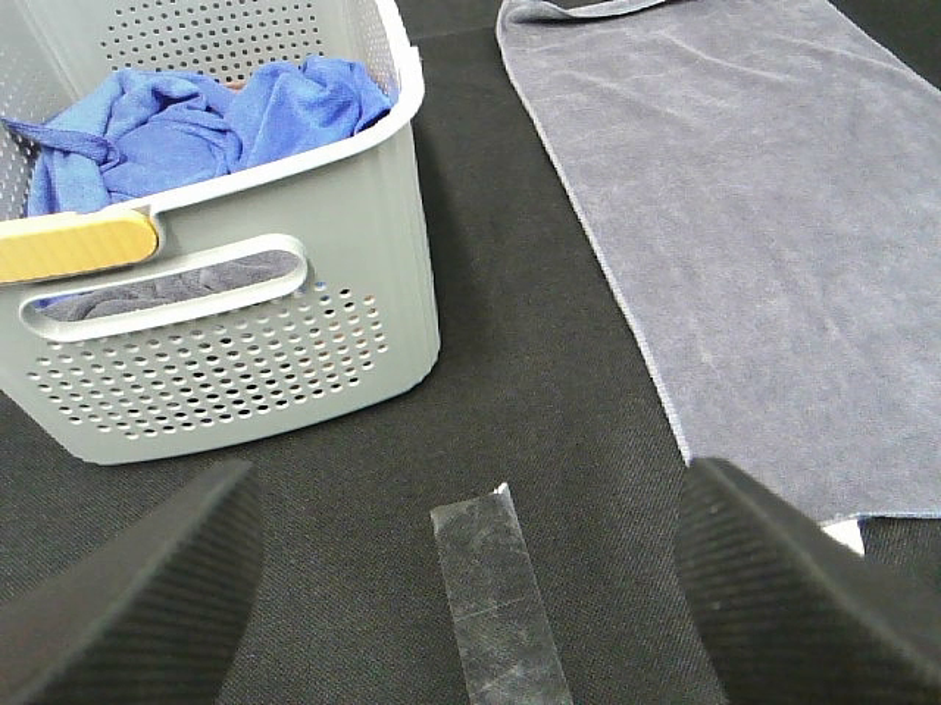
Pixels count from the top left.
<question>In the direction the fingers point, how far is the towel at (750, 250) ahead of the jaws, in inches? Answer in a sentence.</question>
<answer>Along the gripper's pointing direction, the towel at (750, 250) lies ahead of the fingertips by 14.5 in.</answer>
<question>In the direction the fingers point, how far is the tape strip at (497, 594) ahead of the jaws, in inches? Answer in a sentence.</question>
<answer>Along the gripper's pointing direction, the tape strip at (497, 594) lies ahead of the fingertips by 7.2 in.</answer>
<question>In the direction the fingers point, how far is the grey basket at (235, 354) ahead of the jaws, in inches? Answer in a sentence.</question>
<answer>Along the gripper's pointing direction, the grey basket at (235, 354) lies ahead of the fingertips by 9.1 in.</answer>
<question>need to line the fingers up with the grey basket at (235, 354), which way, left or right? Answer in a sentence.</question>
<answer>Measured against the claw, the grey basket at (235, 354) lies left.</answer>
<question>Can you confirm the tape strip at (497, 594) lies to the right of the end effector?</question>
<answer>Yes.</answer>
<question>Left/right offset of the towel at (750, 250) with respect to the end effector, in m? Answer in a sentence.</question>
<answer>Measured left/right from the fingertips, the towel at (750, 250) sits 0.194 m to the right.</answer>
